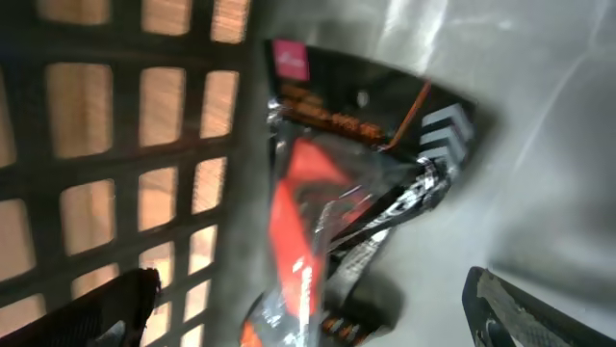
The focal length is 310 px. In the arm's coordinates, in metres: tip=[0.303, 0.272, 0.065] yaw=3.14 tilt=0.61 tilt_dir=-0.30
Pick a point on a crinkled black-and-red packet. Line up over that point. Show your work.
Crinkled black-and-red packet: at (327, 193)
Going straight down, the gripper lands at: (344, 249)
Error right in the picture ~ -0.008 m
Error up in the picture ~ 0.020 m
Picture right, in the arm's axes = (cos(yaw), sin(yaw)) = (cos(3.14), sin(3.14)) = (-1.000, 0.002)
Picture up, in the arm's axes = (-sin(yaw), cos(yaw)) = (-0.002, -1.000)
Move = error right * picture right + error up * picture up = -0.008 * (-1.000, 0.002) + 0.020 * (-0.002, -1.000) = (0.008, -0.020) m
Target = tip + move = (0.303, 0.272) + (0.008, -0.020) = (0.311, 0.252) m
Distance to move = sqrt(0.008**2 + (-0.020)**2) = 0.022 m
Lined up already (within 0.02 m)? 0.022 >= 0.02, so no
